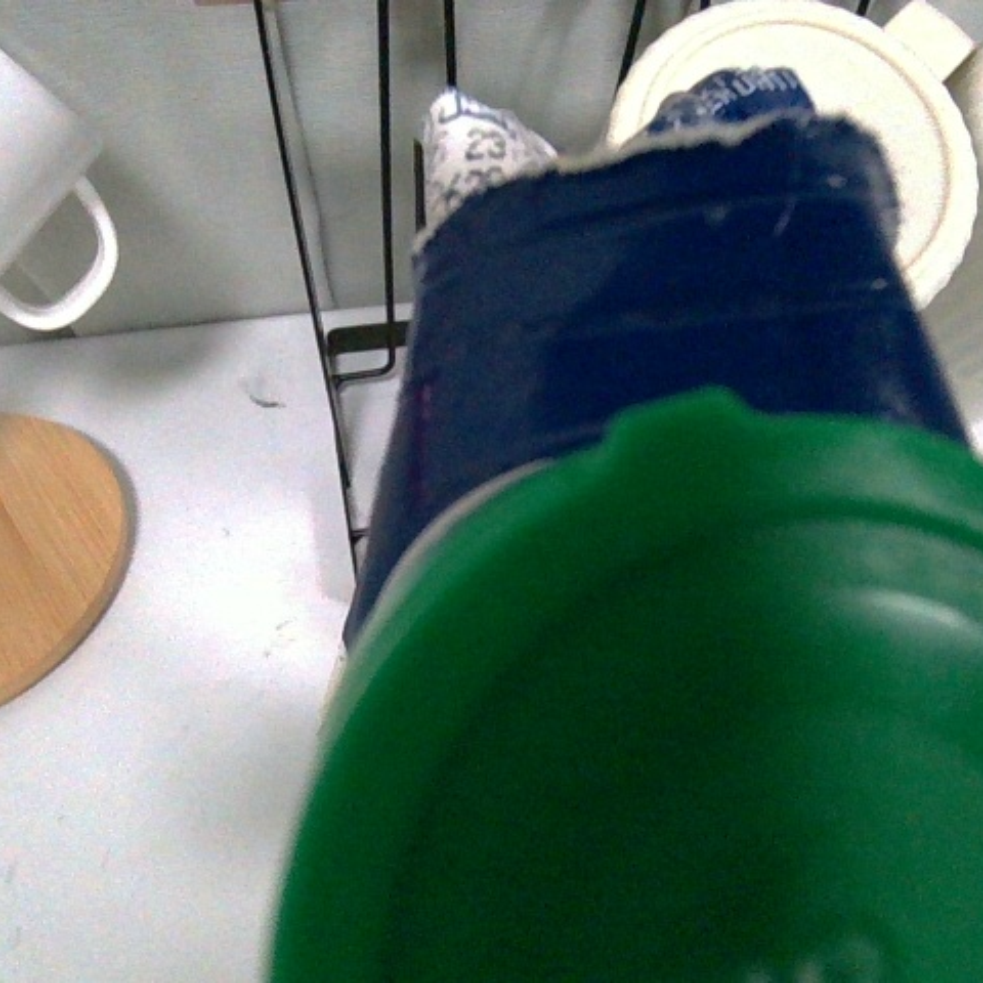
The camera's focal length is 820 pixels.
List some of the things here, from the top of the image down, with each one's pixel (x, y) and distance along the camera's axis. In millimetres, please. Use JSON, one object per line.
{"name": "white mug", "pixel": [889, 78], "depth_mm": 162}
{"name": "black wire rack", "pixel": [390, 334], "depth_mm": 343}

